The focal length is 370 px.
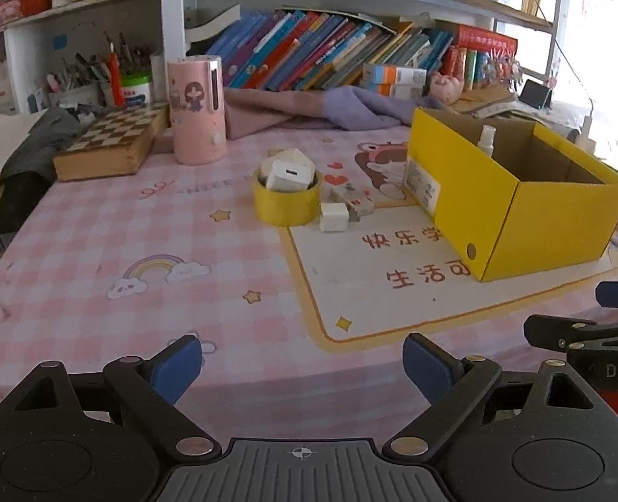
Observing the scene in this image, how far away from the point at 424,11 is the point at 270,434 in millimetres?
1094

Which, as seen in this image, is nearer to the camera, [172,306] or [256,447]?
[256,447]

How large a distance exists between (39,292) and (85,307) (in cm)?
7.1

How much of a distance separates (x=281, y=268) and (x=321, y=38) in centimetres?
61.3

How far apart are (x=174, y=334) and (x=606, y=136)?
1543 mm

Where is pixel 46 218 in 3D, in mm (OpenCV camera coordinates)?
(-362, -45, 410)

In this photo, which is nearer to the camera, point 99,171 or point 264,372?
point 264,372

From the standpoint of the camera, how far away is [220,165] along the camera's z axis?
540 millimetres

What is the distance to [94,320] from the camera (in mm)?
286

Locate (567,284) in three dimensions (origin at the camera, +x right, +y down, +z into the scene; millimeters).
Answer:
(307, 39, 355)

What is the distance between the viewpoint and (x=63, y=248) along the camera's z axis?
1.185ft

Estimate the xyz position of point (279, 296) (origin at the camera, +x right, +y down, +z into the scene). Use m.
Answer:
(-0.026, 0.041, 0.327)

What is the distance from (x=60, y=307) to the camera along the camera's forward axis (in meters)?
0.293

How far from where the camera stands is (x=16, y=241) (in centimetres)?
36.8

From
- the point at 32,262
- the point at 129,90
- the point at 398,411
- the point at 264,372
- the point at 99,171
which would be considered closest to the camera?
the point at 264,372

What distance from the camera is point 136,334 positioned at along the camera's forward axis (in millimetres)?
279

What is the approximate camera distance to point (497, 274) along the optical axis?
13.81 inches

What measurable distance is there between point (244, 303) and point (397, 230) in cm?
20.2

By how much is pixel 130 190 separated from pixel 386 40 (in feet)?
2.141

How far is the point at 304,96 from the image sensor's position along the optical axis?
65.6cm

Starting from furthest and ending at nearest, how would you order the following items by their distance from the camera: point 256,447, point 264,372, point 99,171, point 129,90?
point 129,90, point 99,171, point 264,372, point 256,447

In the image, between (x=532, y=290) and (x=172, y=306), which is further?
(x=532, y=290)

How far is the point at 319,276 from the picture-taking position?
351 millimetres
